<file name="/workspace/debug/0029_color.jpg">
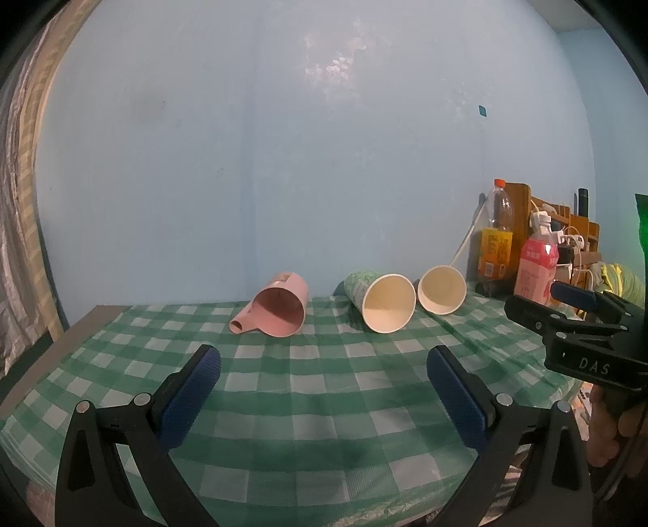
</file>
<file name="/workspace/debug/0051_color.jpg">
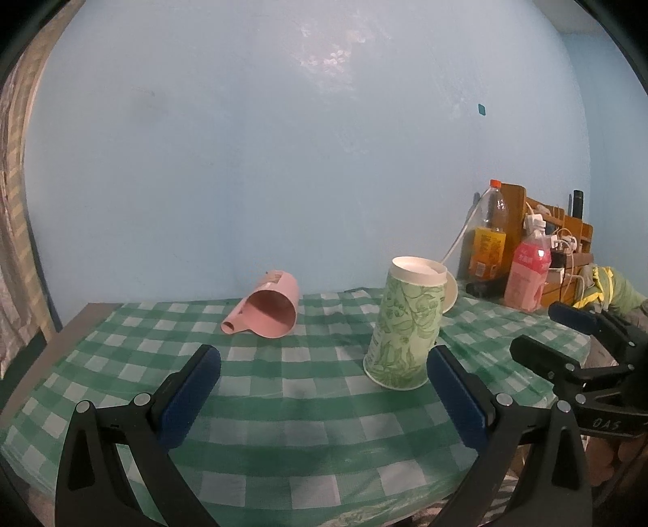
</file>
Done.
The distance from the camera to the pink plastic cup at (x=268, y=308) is 0.39 meters.
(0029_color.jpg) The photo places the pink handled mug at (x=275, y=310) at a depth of 0.39 meters.
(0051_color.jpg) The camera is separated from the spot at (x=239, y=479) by 0.13 meters.
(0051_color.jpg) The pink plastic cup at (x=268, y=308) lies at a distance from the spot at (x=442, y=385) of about 0.34 meters.
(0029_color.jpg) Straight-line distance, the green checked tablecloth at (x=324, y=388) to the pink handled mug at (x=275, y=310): 0.19 meters.
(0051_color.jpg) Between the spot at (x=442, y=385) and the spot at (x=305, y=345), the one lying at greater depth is the spot at (x=305, y=345).
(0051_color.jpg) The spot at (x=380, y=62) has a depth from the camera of 0.37 meters.
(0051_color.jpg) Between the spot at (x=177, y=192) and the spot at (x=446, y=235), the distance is 0.58 meters.
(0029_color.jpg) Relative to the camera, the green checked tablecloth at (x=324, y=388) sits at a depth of 0.23 meters.
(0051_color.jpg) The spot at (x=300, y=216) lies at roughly 0.44 meters from the camera.
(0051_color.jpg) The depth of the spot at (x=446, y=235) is 0.54 meters.
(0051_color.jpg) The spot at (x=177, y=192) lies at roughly 0.36 meters from the camera.
